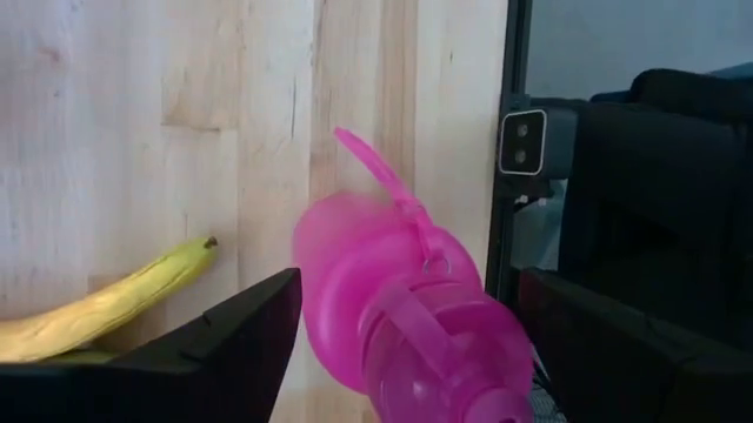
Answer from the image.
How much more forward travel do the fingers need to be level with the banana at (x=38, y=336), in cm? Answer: 6.6cm
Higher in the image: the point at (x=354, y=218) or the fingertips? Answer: The point at (x=354, y=218)
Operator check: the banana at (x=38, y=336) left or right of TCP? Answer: Left
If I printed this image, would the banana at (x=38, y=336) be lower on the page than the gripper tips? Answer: Yes
